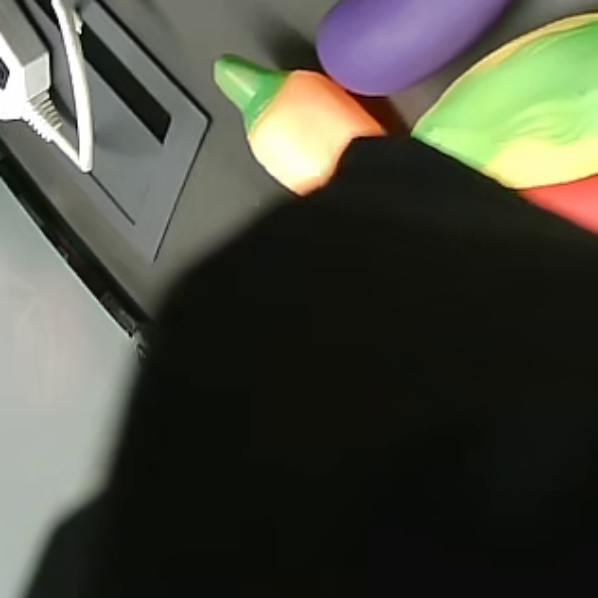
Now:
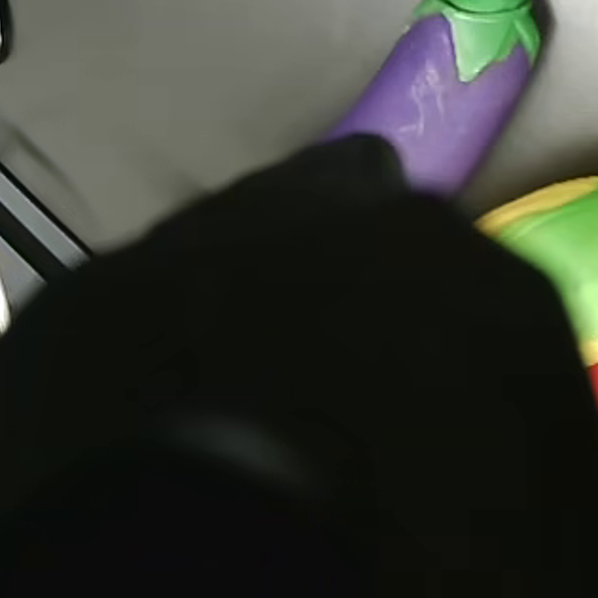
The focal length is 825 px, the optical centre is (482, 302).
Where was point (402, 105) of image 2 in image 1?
out of view
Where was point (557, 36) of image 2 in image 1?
out of view
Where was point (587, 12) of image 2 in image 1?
out of view
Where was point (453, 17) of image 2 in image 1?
out of view
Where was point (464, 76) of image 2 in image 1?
out of view
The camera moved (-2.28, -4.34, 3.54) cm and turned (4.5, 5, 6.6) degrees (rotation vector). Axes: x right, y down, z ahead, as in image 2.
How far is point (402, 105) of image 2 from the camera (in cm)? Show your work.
Match in image 1: out of view, so can't triangulate
Depth ≈ 22.7 cm
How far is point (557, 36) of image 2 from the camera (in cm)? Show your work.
Match in image 1: out of view, so can't triangulate
Depth ≈ 23.1 cm
